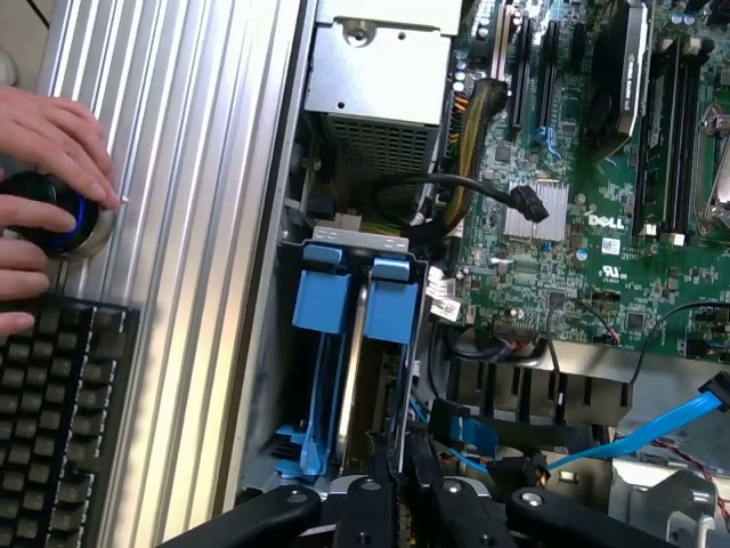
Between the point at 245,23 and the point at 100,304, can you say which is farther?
the point at 245,23

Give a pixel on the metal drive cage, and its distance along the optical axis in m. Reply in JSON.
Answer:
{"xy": [358, 238], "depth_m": 0.208}

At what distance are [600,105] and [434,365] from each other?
0.218m

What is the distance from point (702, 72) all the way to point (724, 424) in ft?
0.871

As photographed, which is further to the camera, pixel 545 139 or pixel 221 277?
pixel 221 277

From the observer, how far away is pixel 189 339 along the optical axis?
0.371 metres

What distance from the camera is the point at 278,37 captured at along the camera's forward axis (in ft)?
1.302

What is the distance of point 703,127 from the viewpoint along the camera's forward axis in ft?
1.117

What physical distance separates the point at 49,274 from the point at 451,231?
0.341m

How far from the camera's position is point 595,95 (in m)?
0.316

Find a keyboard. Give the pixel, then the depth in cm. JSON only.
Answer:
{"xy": [58, 412], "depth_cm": 33.0}

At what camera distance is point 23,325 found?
325 mm

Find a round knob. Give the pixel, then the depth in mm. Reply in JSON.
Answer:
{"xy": [76, 239], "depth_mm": 358}

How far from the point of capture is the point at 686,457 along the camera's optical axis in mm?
243

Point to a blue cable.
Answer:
(649, 429)

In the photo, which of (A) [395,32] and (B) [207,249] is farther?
(B) [207,249]

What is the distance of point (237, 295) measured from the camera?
0.373m

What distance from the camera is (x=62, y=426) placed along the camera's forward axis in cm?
33.3

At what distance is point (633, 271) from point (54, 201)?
44.0cm

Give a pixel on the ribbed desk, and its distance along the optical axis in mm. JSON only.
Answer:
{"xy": [183, 228], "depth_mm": 382}

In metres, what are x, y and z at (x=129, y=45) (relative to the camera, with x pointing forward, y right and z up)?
(0.402, -0.213, 0.212)

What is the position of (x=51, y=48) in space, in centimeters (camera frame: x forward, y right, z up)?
(40.3, -28.3, 20.9)
